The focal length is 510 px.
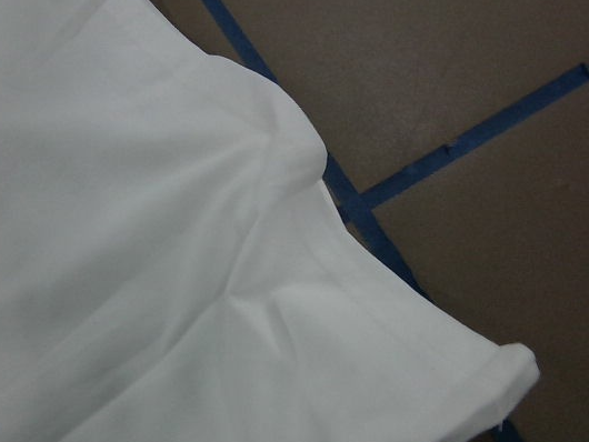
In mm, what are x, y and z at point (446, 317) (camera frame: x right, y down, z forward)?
(58, 37, 198)

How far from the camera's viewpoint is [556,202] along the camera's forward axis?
8.62 inches

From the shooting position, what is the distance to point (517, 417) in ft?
0.63

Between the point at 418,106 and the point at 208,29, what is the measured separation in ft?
0.47

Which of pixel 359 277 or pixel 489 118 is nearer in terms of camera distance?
pixel 359 277

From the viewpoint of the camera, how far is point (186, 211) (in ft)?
0.85

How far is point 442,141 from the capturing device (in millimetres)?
243

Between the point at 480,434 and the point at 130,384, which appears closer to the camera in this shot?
the point at 480,434

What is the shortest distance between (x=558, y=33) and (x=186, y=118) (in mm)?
194

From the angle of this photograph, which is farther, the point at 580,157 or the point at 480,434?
the point at 580,157

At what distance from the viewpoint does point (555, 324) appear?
20.0 centimetres

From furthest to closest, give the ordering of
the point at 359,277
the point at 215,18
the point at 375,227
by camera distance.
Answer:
the point at 215,18 → the point at 375,227 → the point at 359,277

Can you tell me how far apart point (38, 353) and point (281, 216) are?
0.14 metres

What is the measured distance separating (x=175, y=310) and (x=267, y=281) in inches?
1.93

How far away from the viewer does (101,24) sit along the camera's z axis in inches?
13.39

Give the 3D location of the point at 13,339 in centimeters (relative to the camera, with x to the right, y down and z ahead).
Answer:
(-14.0, 5.9, 25.4)

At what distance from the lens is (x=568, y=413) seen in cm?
18.7

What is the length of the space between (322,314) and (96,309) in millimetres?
117

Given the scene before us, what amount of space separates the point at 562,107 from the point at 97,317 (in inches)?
9.42

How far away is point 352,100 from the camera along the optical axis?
0.27 meters

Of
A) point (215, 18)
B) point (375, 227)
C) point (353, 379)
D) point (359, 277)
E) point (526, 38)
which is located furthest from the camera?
point (215, 18)

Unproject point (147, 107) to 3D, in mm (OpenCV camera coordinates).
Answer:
(-86, -66, 298)

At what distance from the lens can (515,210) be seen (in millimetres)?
222
